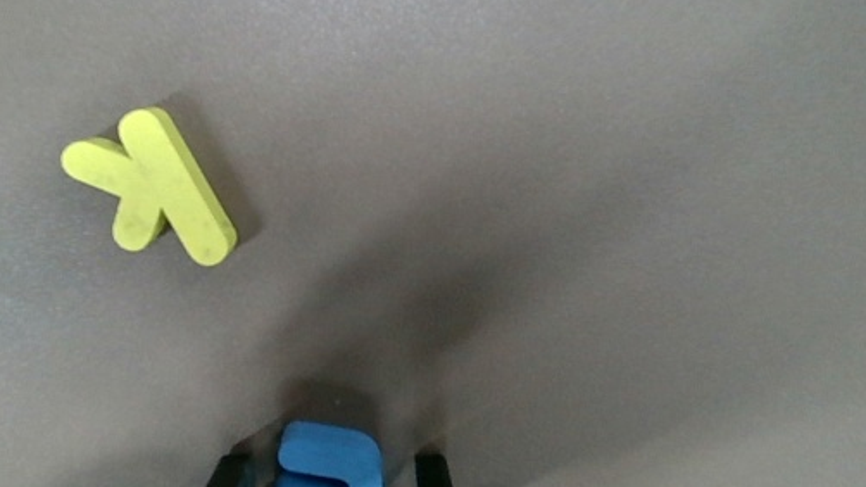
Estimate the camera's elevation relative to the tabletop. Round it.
5 inches
